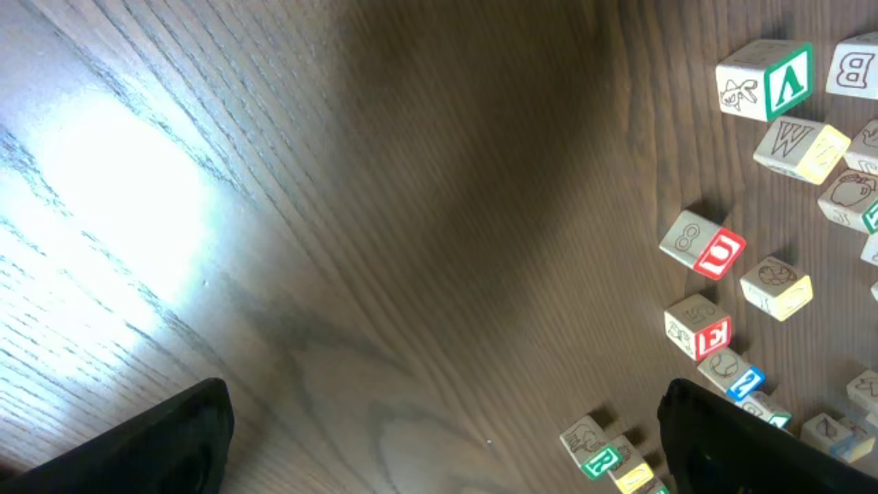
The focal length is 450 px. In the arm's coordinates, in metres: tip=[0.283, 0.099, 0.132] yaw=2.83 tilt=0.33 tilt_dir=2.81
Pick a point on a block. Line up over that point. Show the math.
Block: pixel (766, 73)
Where the gripper would land: (345, 190)
Error right in the image: about 0.213 m
Error up in the image: about 0.054 m
Image right, in the arm's axes = (cos(yaw), sin(yaw)) = (cos(2.83), sin(2.83)) = (-0.952, 0.307)
Image up, in the arm's axes = (-sin(yaw), cos(yaw)) = (-0.307, -0.952)
Move = error right * image right + error up * image up = 0.213 * (-0.952, 0.307) + 0.054 * (-0.307, -0.952) = (-0.219, 0.014) m
Goal = tip + move = (0.283, 0.099) + (-0.219, 0.014) = (0.064, 0.113) m
Length of the move = sqrt((-0.219)^2 + 0.014^2) = 0.219 m
Lined up before the move (within 0.02 m)? 0.219 >= 0.02, so no
